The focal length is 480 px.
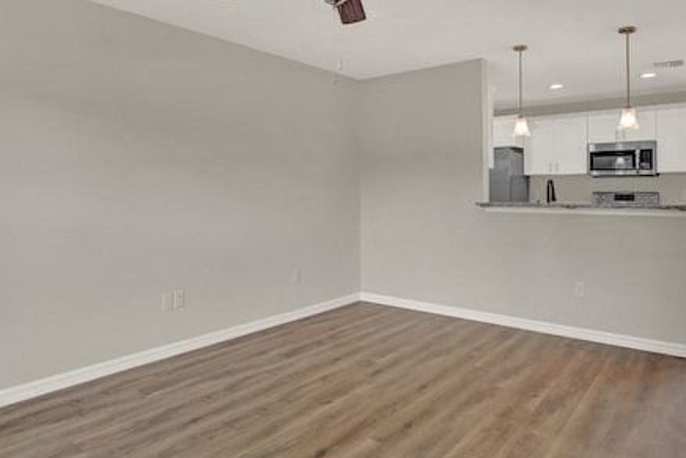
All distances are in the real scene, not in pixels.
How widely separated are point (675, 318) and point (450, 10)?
294cm

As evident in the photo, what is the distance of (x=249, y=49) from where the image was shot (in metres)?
4.20

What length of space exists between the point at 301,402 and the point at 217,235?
1.65 meters

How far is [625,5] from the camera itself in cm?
323

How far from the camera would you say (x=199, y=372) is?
3.45 metres

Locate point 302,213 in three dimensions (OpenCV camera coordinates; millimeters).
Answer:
(-405, -168, 4845)

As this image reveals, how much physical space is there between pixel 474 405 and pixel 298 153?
283 cm

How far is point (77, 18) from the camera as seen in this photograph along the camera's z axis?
10.1 ft

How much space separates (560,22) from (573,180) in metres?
3.69

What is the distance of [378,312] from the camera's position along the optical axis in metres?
5.07

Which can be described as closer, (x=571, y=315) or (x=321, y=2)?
(x=321, y=2)

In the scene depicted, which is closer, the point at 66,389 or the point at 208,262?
the point at 66,389

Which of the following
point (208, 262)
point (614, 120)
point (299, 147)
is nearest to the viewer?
point (208, 262)

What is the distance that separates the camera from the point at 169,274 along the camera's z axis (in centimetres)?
370

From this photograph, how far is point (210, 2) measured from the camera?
3.18 m

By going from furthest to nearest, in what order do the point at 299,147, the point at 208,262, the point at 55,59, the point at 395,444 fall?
the point at 299,147 > the point at 208,262 > the point at 55,59 > the point at 395,444

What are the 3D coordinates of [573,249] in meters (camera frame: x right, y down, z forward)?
(2.03, 0.17, 4.30)

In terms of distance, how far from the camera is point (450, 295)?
4976 mm

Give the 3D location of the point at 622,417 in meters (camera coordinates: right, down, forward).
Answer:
(1.57, 1.05, 2.81)

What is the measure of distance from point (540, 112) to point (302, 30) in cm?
453

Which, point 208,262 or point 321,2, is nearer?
point 321,2

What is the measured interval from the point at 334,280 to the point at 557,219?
2310 millimetres

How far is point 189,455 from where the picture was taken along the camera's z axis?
2.40 meters
